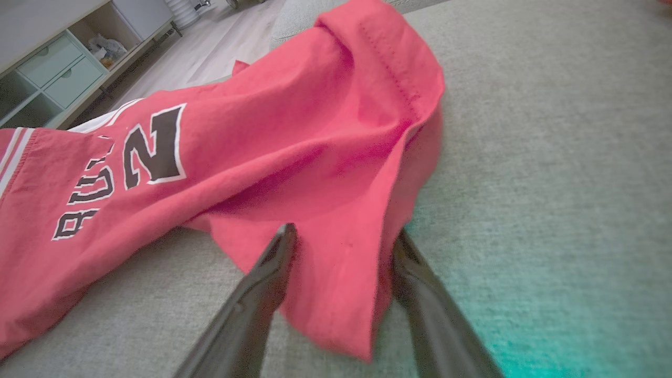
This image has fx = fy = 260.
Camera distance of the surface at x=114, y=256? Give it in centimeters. It's 12.3 centimeters away.
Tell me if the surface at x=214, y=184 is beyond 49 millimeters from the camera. yes
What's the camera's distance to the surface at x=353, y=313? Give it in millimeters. Depth: 74 millimeters.
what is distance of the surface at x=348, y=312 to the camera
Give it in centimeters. Around 7.5 centimeters.
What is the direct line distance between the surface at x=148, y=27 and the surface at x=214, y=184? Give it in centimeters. Around 289.2 centimeters.
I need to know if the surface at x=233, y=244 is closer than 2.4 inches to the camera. no
